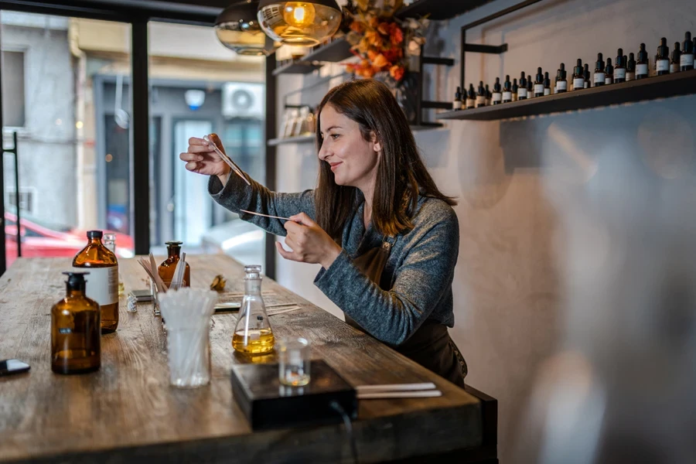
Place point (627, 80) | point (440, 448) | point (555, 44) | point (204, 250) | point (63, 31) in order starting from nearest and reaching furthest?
point (440, 448), point (627, 80), point (555, 44), point (63, 31), point (204, 250)

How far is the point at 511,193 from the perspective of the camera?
2.52 m

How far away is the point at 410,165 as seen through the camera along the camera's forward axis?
1.78m

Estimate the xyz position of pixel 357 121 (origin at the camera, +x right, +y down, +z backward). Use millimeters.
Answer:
(27, -312, -1773)

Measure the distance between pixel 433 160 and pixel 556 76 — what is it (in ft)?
3.27

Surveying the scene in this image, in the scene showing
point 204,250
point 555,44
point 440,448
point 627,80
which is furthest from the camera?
point 204,250

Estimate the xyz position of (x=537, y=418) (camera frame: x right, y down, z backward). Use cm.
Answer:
(73, 71, -241)

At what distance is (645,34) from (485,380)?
153cm

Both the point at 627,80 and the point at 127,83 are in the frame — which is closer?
the point at 627,80

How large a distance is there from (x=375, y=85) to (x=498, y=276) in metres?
1.15

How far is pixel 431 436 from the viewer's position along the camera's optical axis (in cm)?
99

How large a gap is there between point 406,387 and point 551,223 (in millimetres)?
1429

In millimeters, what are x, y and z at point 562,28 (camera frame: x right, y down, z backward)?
(759, -720, -2232)

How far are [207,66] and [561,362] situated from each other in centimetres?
434

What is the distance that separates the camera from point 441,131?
296cm

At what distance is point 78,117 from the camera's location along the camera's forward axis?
14.6 feet

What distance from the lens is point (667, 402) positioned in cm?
190

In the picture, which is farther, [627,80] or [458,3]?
[458,3]

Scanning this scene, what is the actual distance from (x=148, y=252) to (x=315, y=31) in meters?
2.91

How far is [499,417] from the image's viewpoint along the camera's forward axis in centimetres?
262

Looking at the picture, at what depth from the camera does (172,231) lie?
5.33m

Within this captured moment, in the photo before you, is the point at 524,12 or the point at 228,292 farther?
the point at 524,12

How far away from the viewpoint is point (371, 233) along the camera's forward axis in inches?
69.7
